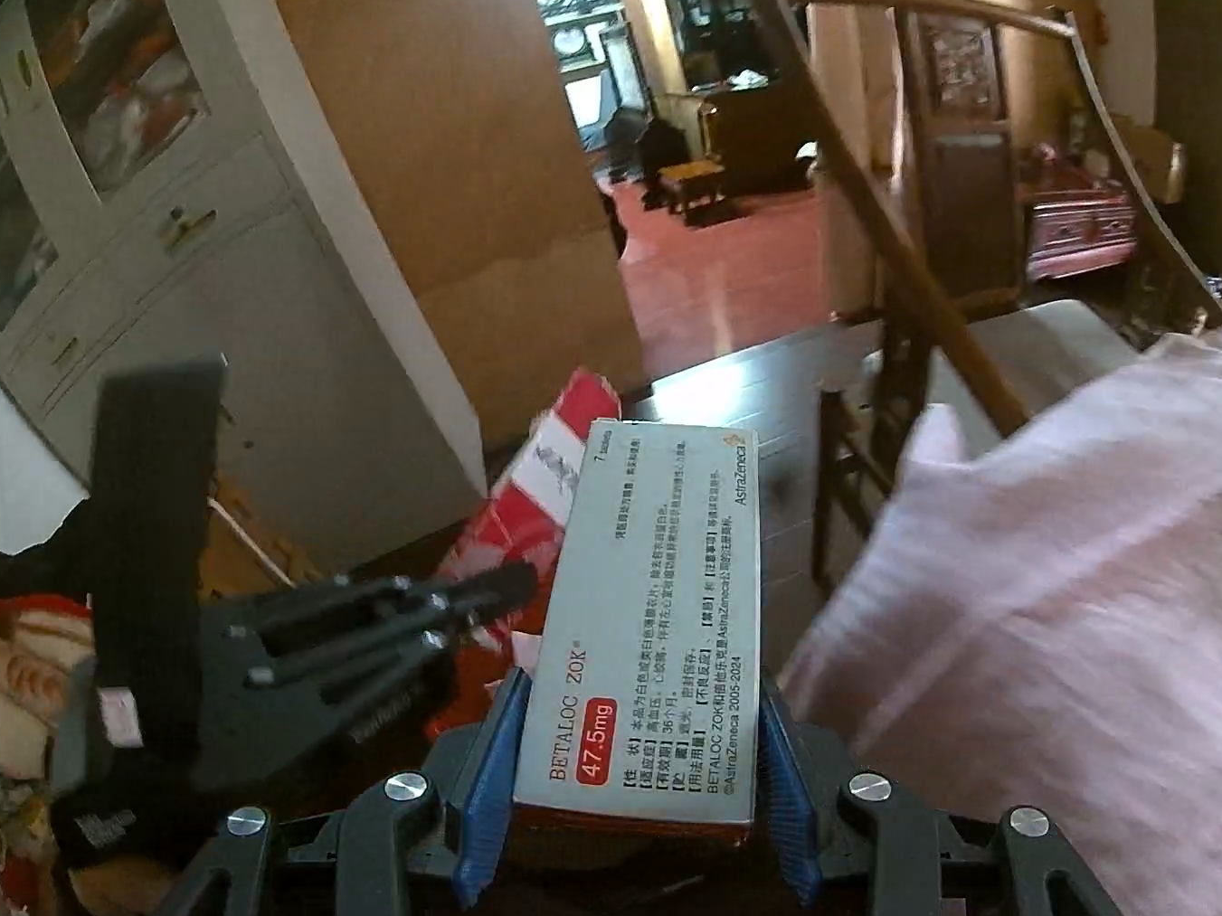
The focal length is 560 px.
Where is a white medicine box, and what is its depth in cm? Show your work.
Location: (656, 613)
Endpoints: (547, 613), (761, 636)
Size in pixels = √((761 − 547)² + (636 − 613)²) = 215 px
True size ≈ 4.5 cm
Depth = focal length × true size / size in pixels = 560 × 4.5 / 215 = 11.7 cm
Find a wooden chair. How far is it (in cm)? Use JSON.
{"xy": [909, 288], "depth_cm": 41.6}
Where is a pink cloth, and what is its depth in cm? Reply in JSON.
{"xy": [1090, 649], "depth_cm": 12.3}
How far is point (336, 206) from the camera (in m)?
0.765
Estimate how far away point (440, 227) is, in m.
1.087
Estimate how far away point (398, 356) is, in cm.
93.2
